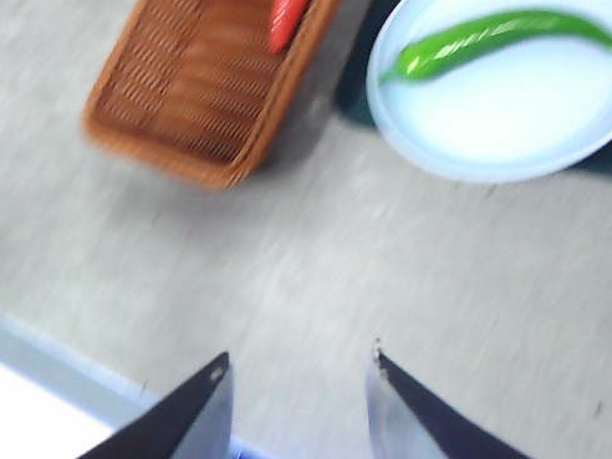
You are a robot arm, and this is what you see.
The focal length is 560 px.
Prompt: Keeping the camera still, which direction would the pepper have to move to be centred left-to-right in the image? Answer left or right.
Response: left

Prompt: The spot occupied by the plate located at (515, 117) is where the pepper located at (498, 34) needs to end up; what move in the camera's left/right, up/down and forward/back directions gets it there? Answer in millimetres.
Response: right 14, down 60 and forward 3

